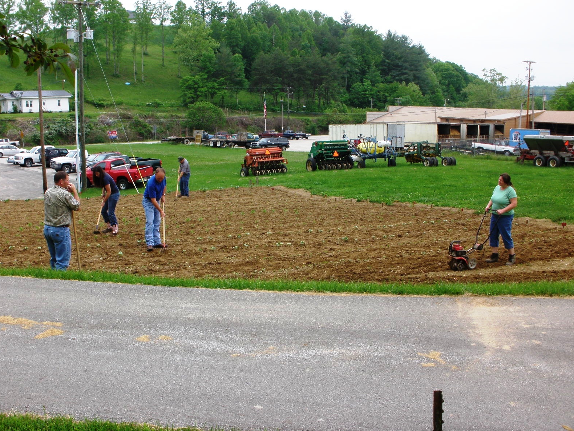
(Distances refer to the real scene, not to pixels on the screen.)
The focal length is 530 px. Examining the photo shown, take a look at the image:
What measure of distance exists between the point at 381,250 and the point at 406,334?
589 cm

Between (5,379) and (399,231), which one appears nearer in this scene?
(5,379)

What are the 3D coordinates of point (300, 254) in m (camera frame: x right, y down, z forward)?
(0.31, 0.88, 11.89)

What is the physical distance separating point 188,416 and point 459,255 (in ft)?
23.5

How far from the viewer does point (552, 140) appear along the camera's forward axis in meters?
32.5

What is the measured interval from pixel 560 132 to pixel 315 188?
59.4 meters

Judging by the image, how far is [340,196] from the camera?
71.9ft

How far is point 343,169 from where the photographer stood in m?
33.9

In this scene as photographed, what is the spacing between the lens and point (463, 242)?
12.3 metres

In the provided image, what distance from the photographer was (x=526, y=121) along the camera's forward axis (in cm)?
7131

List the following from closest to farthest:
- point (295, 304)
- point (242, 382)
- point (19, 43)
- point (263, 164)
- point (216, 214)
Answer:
point (19, 43) < point (242, 382) < point (295, 304) < point (216, 214) < point (263, 164)

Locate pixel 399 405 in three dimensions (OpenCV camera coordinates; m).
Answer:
(1.00, 1.69, 4.71)

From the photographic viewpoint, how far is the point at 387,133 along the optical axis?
40858mm

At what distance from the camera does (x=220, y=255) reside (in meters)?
11.8

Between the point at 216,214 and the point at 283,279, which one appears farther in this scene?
the point at 216,214

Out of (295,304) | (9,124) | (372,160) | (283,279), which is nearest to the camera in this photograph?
(295,304)

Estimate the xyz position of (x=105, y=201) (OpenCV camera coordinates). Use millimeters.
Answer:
(-4790, -374, 13927)

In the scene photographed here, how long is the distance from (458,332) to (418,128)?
64.8 metres

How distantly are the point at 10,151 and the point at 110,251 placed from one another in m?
47.9

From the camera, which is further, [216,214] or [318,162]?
[318,162]

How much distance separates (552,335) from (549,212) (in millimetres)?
11479

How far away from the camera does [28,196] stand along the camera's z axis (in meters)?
27.8

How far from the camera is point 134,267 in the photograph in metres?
10.9
